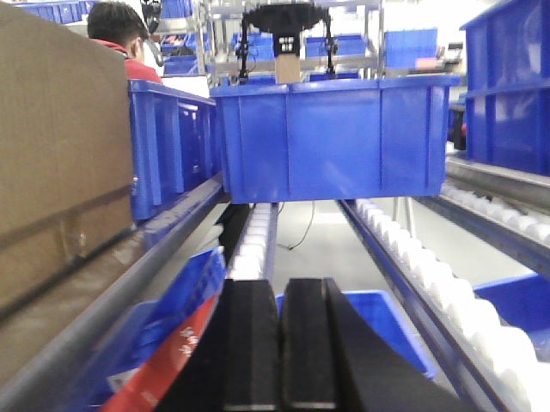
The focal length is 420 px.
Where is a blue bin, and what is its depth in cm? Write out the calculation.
Pixel: (354, 137)
Opposite edges: (223, 144), (446, 134)
Span in pixels = sqrt((446 - 223)^2 + (144 - 134)^2) = 223 px
Actual span ≈ 33.0 cm
Distance from the camera = focal length * actual span / span in pixels = 420 * 33.0 / 223 = 62.2 cm
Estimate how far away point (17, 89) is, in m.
0.289
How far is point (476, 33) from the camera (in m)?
0.868
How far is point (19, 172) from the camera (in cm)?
29.0
